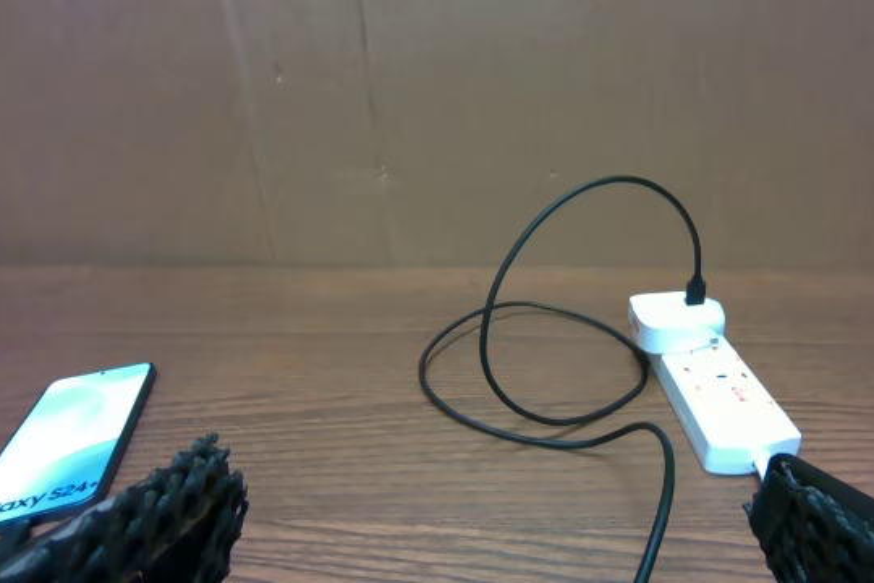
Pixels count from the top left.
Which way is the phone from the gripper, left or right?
Left.
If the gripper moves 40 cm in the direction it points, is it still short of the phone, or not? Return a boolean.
false
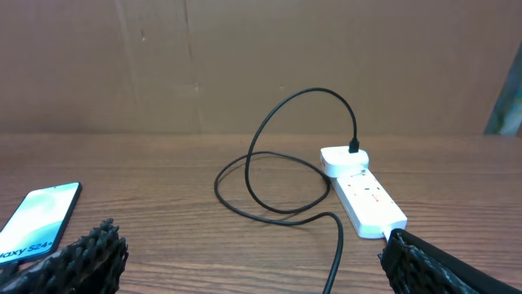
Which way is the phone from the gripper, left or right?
Left.
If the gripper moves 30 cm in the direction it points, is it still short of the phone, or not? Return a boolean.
false
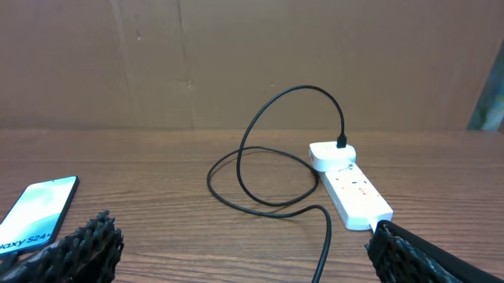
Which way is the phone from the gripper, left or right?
Left.
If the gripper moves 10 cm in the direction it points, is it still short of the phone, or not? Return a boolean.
true
